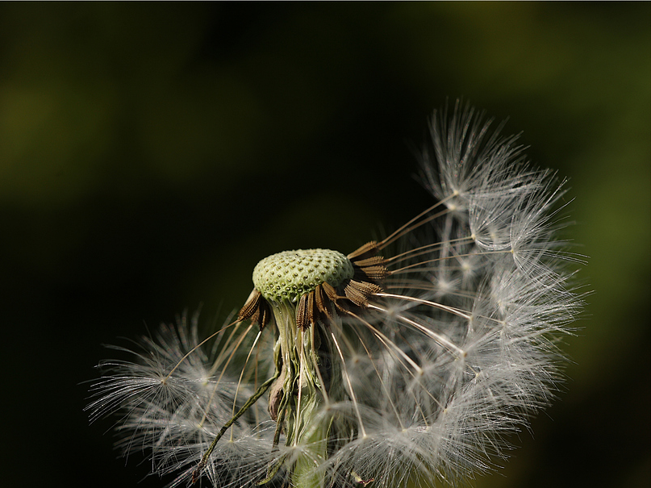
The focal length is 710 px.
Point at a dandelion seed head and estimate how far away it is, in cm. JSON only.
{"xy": [370, 349], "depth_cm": 7.1}
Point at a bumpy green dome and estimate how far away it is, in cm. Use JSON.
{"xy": [299, 273], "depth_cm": 5.8}
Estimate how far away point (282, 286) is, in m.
0.059
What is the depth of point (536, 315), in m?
0.066
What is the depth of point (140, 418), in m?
0.070
